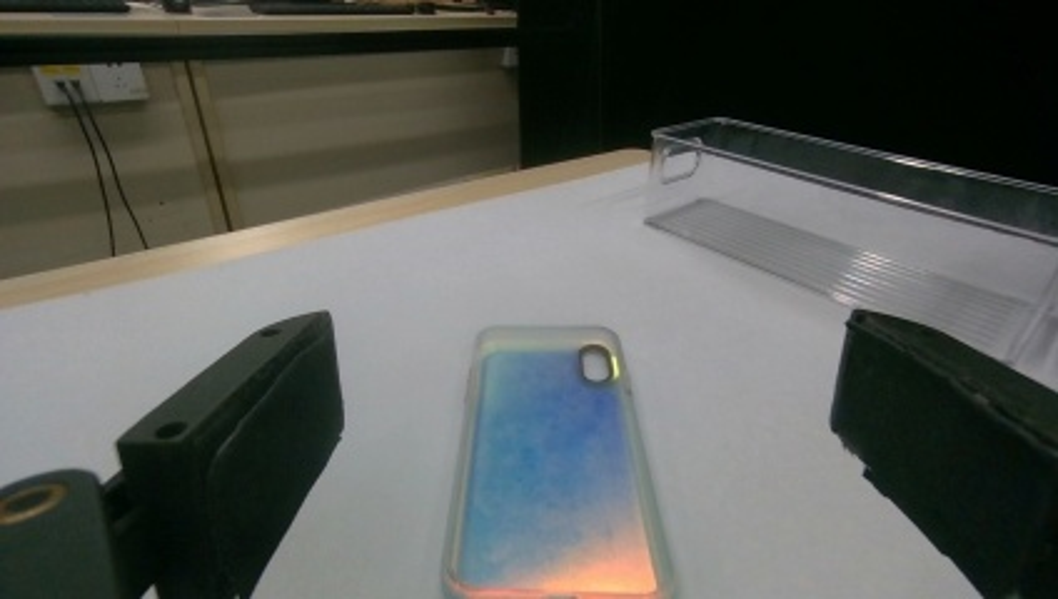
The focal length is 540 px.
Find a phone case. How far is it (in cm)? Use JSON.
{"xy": [557, 535], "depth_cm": 19.1}
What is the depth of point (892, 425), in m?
0.080
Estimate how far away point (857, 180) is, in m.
0.383
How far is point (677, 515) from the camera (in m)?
0.202
